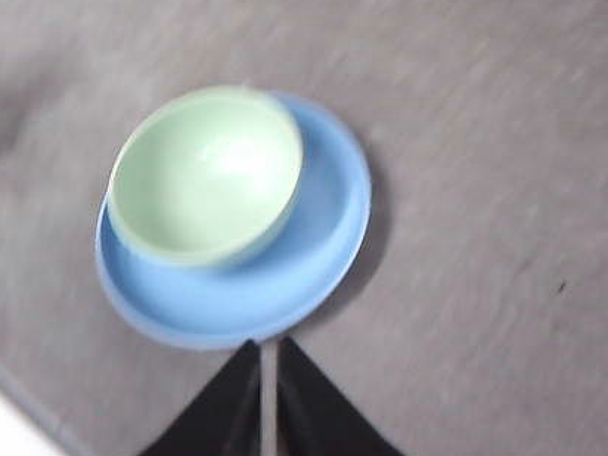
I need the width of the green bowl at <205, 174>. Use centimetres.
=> 13 cm
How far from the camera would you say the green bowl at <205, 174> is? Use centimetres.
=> 50 cm
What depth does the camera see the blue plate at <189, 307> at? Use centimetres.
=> 45 cm
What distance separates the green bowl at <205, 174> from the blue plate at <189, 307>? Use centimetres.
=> 10 cm
